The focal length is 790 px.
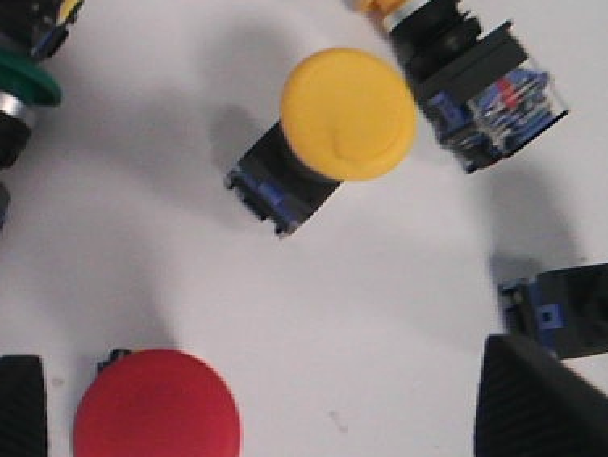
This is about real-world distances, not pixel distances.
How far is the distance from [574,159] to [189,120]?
0.528 ft

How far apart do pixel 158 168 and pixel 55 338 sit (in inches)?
2.68

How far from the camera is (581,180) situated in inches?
13.03

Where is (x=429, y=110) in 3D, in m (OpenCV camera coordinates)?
(0.047, -0.044, 0.294)

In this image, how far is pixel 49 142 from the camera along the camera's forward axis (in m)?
0.27

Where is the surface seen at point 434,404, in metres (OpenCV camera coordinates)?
(0.047, 0.064, 0.293)

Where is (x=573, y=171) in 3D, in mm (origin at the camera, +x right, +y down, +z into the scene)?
(111, -24, 331)

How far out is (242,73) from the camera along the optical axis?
0.30 meters

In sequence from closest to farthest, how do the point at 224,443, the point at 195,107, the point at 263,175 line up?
the point at 224,443 < the point at 263,175 < the point at 195,107

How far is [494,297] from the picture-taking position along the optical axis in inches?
12.08

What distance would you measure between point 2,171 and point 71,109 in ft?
0.11

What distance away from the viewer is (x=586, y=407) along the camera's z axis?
92 mm

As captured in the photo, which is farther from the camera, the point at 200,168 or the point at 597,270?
the point at 200,168

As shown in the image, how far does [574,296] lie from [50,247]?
0.17 m

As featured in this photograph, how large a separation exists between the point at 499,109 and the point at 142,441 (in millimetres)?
167

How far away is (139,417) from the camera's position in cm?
19.6

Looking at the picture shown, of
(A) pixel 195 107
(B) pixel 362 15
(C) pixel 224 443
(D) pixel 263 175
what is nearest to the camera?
(C) pixel 224 443

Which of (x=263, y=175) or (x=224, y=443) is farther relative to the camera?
(x=263, y=175)

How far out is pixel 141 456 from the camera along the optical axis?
7.55 inches

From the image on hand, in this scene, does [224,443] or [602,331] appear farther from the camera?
[602,331]

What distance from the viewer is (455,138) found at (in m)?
0.29

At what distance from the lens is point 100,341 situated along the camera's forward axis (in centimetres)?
26.8

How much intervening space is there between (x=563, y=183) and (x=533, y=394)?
243 mm
